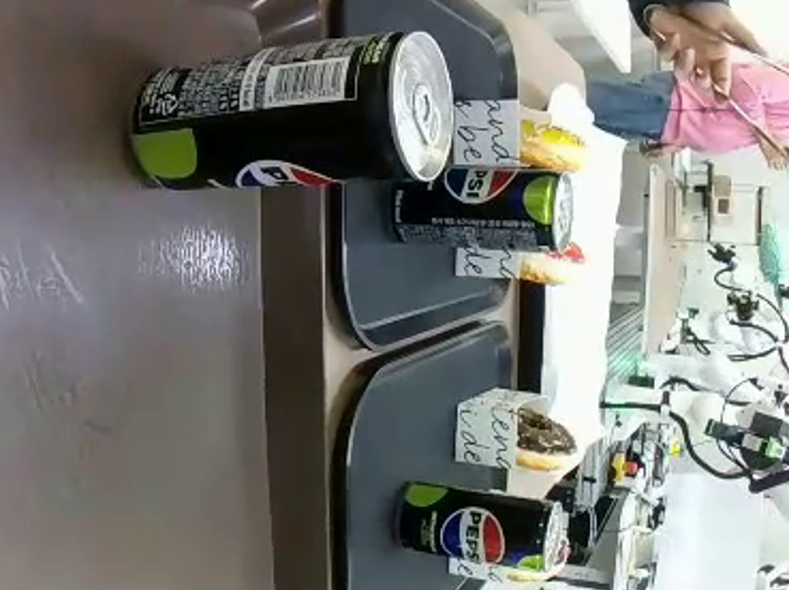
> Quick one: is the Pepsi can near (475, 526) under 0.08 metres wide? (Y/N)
Y
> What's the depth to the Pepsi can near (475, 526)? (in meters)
About 0.531 metres
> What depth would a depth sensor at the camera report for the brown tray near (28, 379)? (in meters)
About 0.252 metres
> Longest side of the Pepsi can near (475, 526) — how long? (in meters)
About 0.123 metres
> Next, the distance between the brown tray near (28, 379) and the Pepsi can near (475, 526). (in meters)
About 0.347 metres
